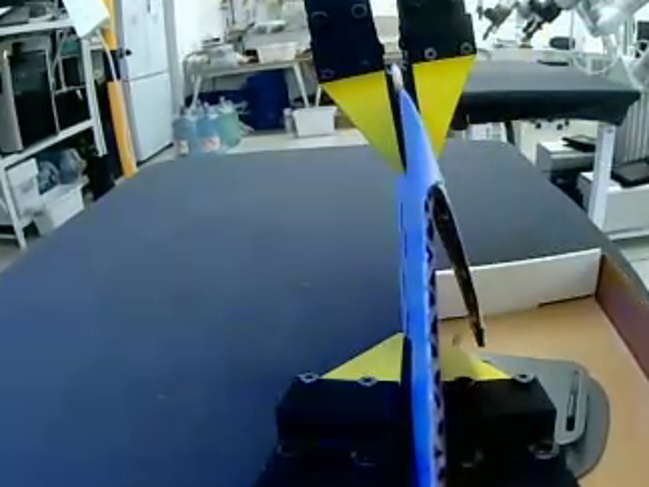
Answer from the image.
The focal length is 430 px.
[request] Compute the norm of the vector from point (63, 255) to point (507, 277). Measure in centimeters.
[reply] The distance is about 48.4 cm.
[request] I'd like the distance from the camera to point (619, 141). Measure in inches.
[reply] It's 59.6 in away.
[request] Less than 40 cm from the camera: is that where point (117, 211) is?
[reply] No.
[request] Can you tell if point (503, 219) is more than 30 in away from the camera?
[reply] No.
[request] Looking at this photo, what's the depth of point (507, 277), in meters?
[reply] 0.261 m, roughly.
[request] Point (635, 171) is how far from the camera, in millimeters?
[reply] 1456 mm, roughly.
